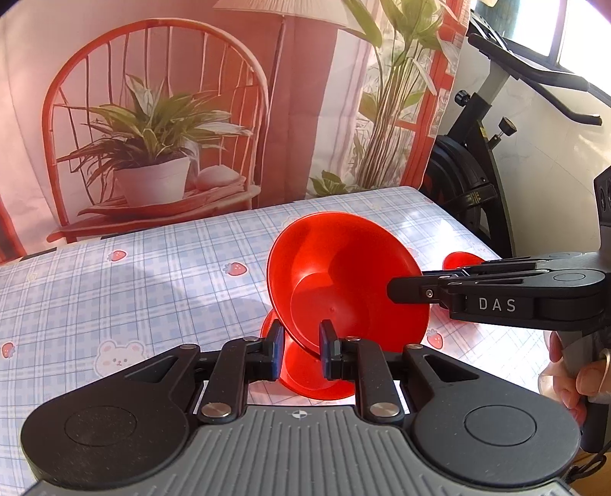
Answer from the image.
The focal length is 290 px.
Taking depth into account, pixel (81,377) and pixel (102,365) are 0.032 m apart.
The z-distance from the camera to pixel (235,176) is 0.559 m.
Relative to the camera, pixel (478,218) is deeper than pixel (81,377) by 0.546 m.
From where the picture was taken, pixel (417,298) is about 0.174 m away.
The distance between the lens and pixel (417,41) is 0.467 m.
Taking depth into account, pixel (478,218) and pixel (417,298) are 0.790 m apart.
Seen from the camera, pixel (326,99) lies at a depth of 0.516 m.
